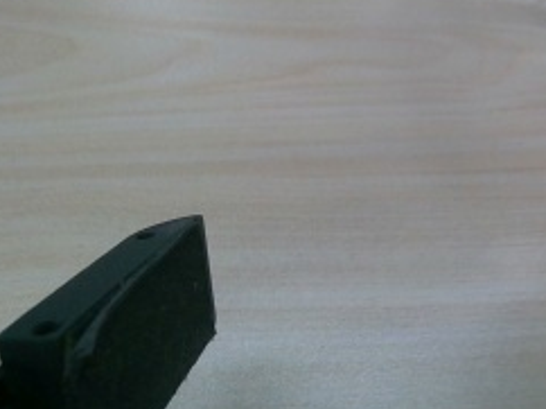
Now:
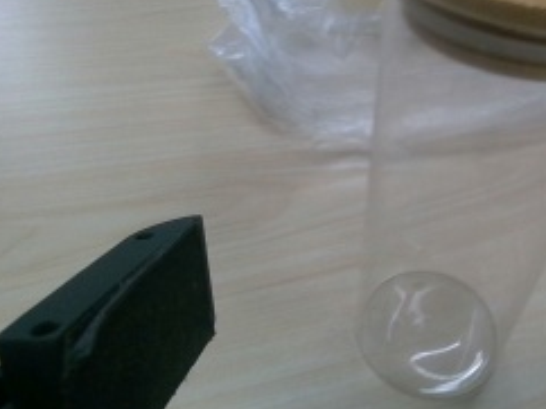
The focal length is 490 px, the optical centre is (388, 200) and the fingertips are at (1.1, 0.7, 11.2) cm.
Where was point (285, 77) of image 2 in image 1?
out of view
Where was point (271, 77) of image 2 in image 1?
out of view
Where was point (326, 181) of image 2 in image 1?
out of view
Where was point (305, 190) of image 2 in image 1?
[533, 56]
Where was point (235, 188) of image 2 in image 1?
[440, 37]
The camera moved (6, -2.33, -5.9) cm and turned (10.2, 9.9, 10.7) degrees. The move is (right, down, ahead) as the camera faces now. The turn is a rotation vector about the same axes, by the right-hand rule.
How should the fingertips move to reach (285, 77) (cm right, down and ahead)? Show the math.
Same point in image 1: out of view, so can't triangulate
Depth by eye ≈ 28.5 cm
Right of the camera = (x - centre x) × depth / focal length = (285 - 388) × 28.5 / 490 = -6.0 cm
Down from the camera = (y - centre y) × depth / focal length = (77 - 200) × 28.5 / 490 = -7.2 cm
From the fingertips = (right, down, depth) - fingertips = (-6.0, -7.2, 28.5) - (1.1, 0.7, 11.2) = (-7.1, -7.9, 17.3) cm
Would closing now pinch that exact spot? no
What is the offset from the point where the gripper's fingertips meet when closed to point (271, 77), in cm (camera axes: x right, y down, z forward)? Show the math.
Same point in image 1: out of view, so can't triangulate
Depth by eye ≈ 28.6 cm
Right of the camera = (x - centre x) × depth / focal length = (271 - 388) × 28.6 / 490 = -6.8 cm
Down from the camera = (y - centre y) × depth / focal length = (77 - 200) × 28.6 / 490 = -7.2 cm
From the fingertips = (right, down, depth) - fingertips = (-6.8, -7.2, 28.6) - (1.1, 0.7, 11.2) = (-7.9, -7.9, 17.4) cm
Would closing now pinch that exact spot? no
